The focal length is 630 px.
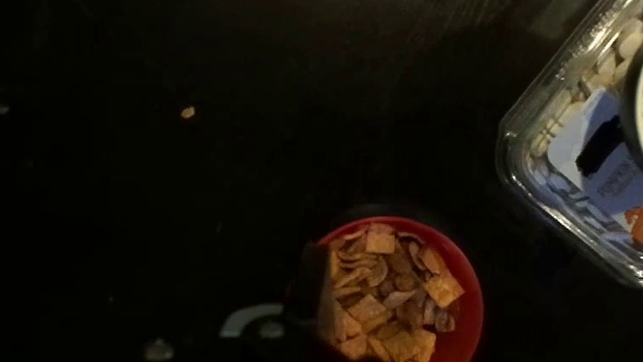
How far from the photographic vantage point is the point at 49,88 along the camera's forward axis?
0.403 m

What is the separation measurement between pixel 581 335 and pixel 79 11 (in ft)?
1.281

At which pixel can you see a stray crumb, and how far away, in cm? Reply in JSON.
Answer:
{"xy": [188, 113], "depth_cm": 40.5}

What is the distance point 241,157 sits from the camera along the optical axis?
1.341ft

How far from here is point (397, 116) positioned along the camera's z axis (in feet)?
1.326

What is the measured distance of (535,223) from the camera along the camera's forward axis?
413mm

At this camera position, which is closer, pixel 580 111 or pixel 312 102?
pixel 580 111

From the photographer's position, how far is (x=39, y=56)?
0.401m

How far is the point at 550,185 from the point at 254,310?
0.680 feet

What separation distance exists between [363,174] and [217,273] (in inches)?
4.54

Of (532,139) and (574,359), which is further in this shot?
(574,359)

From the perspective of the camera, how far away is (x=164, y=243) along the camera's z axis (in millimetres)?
416

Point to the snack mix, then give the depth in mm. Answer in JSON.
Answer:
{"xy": [394, 290], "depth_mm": 398}

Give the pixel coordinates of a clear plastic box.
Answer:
[598,145]

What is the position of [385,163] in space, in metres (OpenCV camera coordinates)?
(0.042, -0.012, 0.408)

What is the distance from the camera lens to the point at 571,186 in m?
0.343

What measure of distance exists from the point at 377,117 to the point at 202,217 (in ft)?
0.425

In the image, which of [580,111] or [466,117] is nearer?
[580,111]

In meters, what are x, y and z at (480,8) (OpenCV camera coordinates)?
(0.102, -0.110, 0.394)

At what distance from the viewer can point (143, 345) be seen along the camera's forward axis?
1.395 ft
